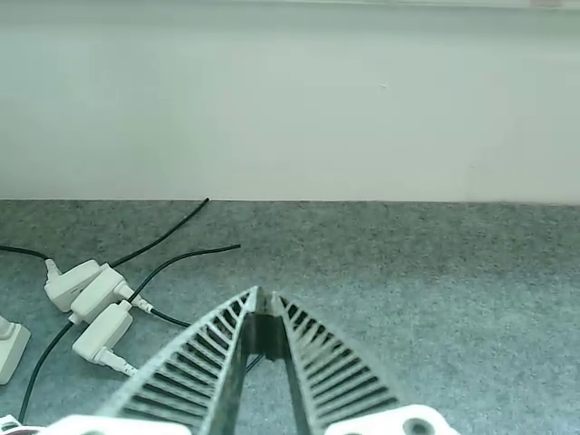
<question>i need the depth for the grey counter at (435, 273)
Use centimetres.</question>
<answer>around 42.6 centimetres</answer>
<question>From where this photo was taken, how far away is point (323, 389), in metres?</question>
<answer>around 0.088 metres</answer>
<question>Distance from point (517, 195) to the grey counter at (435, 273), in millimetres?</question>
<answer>around 147 millimetres</answer>
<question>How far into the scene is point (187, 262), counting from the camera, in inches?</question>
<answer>around 16.8 inches</answer>
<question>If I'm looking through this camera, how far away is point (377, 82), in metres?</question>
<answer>around 0.356 metres</answer>
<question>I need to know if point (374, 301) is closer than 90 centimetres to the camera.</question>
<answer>yes</answer>
